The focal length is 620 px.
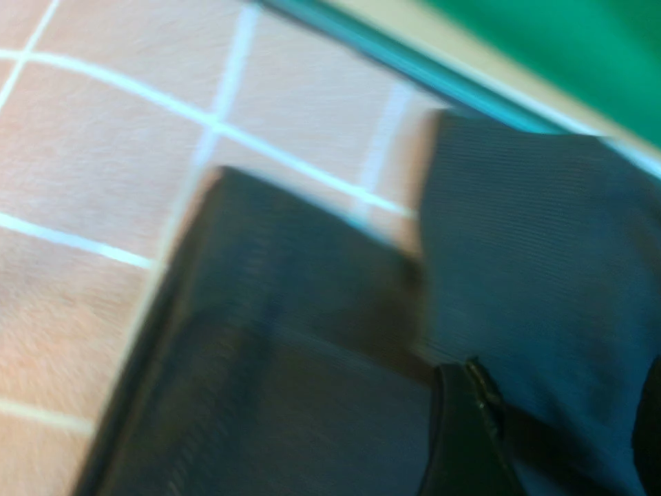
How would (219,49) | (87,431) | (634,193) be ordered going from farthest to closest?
(634,193), (219,49), (87,431)

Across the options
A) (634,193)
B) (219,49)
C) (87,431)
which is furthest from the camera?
(634,193)

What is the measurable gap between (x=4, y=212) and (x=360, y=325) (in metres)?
0.098

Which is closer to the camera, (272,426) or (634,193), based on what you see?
(272,426)

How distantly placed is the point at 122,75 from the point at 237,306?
0.232 feet

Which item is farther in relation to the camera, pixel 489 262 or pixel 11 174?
pixel 489 262

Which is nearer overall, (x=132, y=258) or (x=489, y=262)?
(x=132, y=258)

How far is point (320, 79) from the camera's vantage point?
0.630ft

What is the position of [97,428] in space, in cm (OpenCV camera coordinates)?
(-5.7, 4.4, 15.2)

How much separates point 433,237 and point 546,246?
4.0 centimetres

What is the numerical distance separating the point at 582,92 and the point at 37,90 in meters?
0.177

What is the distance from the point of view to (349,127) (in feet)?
0.631

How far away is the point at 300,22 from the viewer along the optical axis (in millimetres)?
193

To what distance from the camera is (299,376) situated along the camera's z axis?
172 mm

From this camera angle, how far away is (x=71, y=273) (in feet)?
0.515

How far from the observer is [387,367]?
0.180 metres

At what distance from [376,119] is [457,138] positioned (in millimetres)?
30

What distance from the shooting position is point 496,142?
0.210 m

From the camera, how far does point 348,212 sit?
18.8 centimetres

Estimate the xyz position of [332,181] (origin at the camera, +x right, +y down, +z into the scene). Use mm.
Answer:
(1, -20, 188)

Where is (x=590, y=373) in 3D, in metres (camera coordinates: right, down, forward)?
(0.083, 0.040, 0.199)

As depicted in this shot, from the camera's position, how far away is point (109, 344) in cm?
15.7

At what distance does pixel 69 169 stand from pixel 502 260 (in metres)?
0.131
